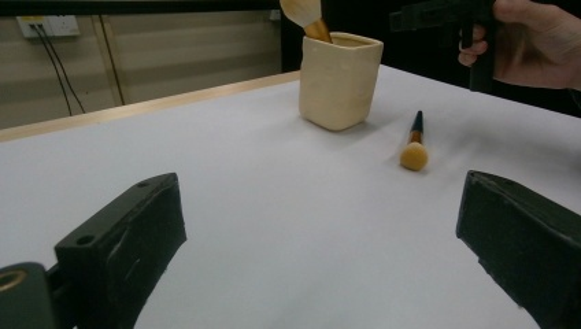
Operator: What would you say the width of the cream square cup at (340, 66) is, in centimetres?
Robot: Roughly 9.8 centimetres.
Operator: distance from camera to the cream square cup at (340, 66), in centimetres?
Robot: Roughly 34.3 centimetres.
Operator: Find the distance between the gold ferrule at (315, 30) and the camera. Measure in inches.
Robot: Roughly 13.9 inches.
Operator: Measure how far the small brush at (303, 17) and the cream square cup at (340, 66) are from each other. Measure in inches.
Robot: Roughly 2.8 inches.
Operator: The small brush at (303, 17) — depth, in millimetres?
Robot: Roughly 341 millimetres.
